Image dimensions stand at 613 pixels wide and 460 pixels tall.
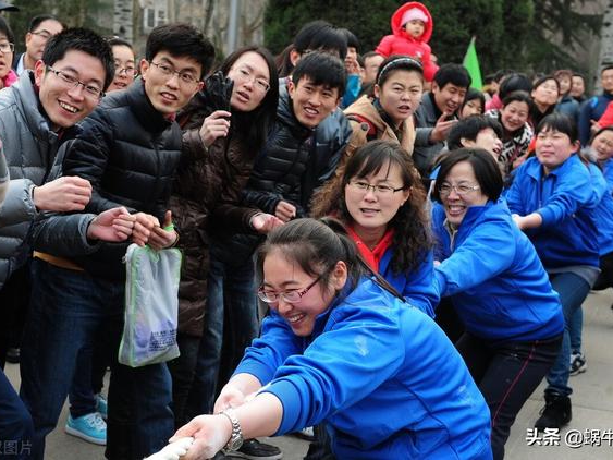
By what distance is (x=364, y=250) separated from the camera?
3179mm

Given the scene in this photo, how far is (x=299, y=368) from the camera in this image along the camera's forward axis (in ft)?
7.00

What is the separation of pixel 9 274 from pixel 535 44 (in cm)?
2138

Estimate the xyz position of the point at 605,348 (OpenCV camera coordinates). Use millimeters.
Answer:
(2325, 917, 6666)

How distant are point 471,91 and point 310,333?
15.4 feet

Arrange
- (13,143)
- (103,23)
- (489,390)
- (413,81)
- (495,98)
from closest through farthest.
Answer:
(13,143) < (489,390) < (413,81) < (495,98) < (103,23)

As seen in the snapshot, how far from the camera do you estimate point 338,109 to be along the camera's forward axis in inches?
186

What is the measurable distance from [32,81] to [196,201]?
0.95 meters

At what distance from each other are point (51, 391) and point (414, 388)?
1530mm

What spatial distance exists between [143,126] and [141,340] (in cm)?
82

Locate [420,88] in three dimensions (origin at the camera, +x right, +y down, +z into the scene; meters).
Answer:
(0.66, -0.81, 4.94)

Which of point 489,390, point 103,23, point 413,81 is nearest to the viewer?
point 489,390

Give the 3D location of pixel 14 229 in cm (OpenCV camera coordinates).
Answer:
(-98, 0, 291)

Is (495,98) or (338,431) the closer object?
(338,431)

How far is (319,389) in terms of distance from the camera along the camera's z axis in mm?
2090

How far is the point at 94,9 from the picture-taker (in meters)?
19.8

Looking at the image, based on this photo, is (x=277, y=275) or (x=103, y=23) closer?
(x=277, y=275)

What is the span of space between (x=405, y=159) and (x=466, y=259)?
1.87 ft

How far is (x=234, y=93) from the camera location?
398cm

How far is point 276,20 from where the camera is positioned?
13985 millimetres

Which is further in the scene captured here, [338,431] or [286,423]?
[338,431]

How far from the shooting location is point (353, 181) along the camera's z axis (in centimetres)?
328

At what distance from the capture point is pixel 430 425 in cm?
245
